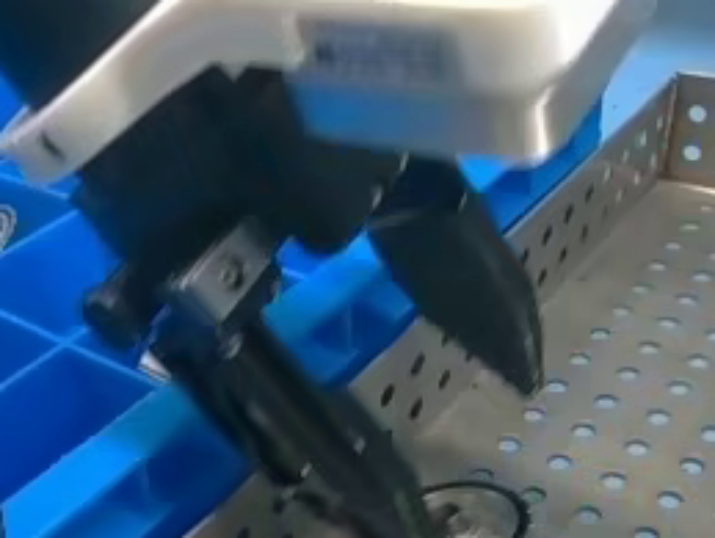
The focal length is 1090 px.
From the camera's viewpoint, the farther of the surface at (x=547, y=417) and the surface at (x=111, y=473) is the surface at (x=547, y=417).
From the camera's viewpoint, the farther of the surface at (x=611, y=158) and the surface at (x=180, y=227) is the surface at (x=611, y=158).
From the camera's viewpoint, the farther of the surface at (x=282, y=9) and the surface at (x=236, y=470) is the surface at (x=236, y=470).
From the viewpoint of this photo, the surface at (x=456, y=329) is 10.5 in away.
The direct distance between the surface at (x=180, y=227) and the surface at (x=547, y=417) works out to 6.1 in.
distance from the surface at (x=111, y=473) to the surface at (x=282, y=9) is roughly 4.2 in
The surface at (x=611, y=158) lies at a distance from the surface at (x=456, y=329) of about 5.7 in.
